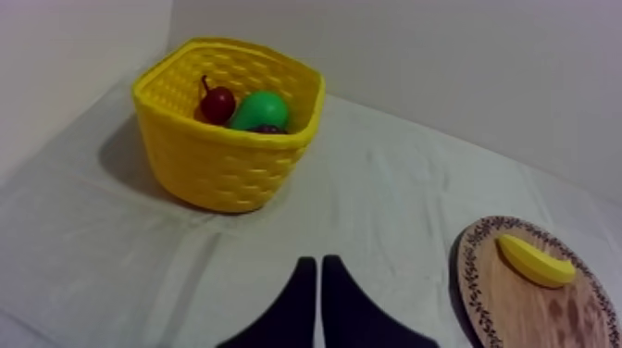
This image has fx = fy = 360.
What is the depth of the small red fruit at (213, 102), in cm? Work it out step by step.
True size: about 4.7 cm
Edges: (204, 117), (223, 86)
Apparent size = sqrt((223 - 204)^2 + (117 - 86)^2) = 36 px
Depth = focal length * true size / apparent size = 360 * 4.7 / 36 = 47.0 cm
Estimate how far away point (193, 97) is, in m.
0.448
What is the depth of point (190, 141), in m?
0.275
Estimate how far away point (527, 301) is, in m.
0.356
